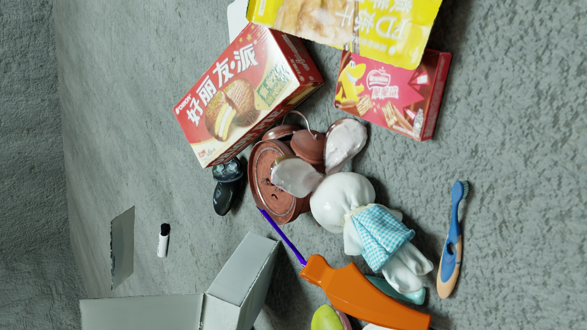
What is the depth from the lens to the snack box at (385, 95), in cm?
45.9
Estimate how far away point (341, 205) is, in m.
0.44
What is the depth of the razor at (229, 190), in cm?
77.4
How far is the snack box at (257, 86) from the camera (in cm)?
61.1
